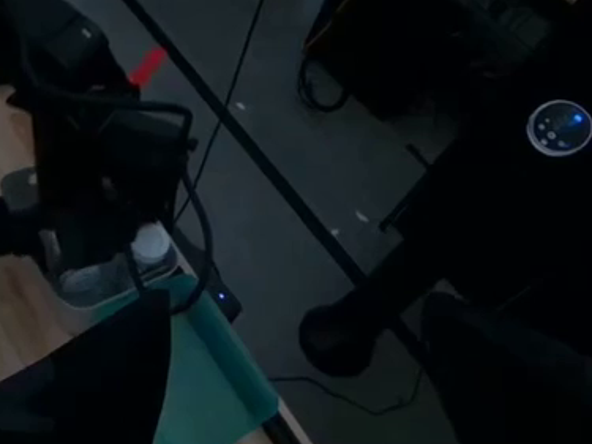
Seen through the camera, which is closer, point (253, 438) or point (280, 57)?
point (253, 438)

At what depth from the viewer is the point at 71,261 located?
44.8 cm

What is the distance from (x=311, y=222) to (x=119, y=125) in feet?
5.382

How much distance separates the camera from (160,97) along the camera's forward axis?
2.112 meters

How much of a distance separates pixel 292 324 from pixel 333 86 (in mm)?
1375

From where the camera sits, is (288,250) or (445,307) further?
(288,250)

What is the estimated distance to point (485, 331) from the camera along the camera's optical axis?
0.089m

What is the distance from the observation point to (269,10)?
286.1 cm

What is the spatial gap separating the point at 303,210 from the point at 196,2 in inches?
54.07

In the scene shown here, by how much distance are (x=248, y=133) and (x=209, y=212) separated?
49.5cm

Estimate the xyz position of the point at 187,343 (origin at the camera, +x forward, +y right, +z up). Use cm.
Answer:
(60.5, -13.1, -14.5)

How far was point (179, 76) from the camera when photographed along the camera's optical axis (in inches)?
88.06

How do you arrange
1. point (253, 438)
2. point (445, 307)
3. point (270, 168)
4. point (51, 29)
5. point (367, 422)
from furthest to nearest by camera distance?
point (270, 168) → point (367, 422) → point (253, 438) → point (51, 29) → point (445, 307)

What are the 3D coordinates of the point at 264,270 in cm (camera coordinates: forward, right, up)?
(179.1, -11.3, -17.1)

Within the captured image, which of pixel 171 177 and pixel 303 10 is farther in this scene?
pixel 303 10

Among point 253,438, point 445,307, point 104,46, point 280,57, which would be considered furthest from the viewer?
point 280,57

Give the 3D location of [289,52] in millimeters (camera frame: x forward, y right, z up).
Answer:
(2680, -37, 879)

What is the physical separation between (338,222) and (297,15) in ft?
4.827

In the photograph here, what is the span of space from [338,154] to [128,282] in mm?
1861

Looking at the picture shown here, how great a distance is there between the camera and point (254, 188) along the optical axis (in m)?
2.017

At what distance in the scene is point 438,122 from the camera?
110.74 inches

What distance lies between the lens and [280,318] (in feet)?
5.568

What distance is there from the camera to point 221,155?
2.056 metres
